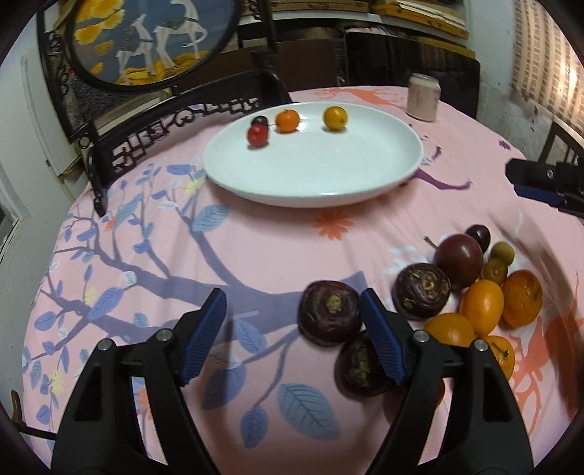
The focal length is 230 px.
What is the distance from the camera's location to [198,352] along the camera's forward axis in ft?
0.244

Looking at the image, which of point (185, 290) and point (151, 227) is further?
point (151, 227)

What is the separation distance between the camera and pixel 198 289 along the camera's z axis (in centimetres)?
15.3

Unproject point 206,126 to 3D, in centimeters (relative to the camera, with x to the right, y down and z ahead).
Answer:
(-15.8, -19.3, 36.1)

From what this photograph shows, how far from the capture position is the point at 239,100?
359mm

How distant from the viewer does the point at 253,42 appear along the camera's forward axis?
785 millimetres

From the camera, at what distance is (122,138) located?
268 millimetres

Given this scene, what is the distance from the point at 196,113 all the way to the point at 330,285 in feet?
1.197

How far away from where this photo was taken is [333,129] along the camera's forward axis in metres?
0.300

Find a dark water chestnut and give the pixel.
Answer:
(329, 314)

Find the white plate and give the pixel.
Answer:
(365, 190)

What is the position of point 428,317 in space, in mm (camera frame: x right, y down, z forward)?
(86, 54, 115)

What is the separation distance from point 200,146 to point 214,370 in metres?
0.318

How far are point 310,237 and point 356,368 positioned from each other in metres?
0.107

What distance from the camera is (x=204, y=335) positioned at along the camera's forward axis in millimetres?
84

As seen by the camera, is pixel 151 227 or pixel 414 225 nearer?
pixel 414 225

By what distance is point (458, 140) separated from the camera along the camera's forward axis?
282 millimetres

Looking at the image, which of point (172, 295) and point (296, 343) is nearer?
point (296, 343)

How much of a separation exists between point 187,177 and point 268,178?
0.377 ft
